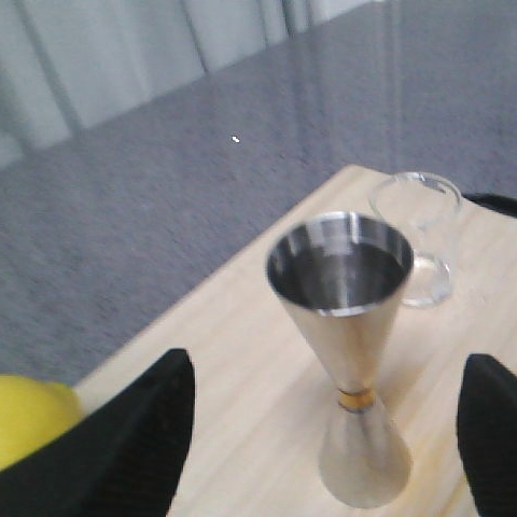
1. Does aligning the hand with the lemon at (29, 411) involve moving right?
No
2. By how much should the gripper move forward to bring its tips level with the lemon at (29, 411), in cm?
7.6 centimetres
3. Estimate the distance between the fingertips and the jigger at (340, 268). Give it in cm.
6.8 centimetres
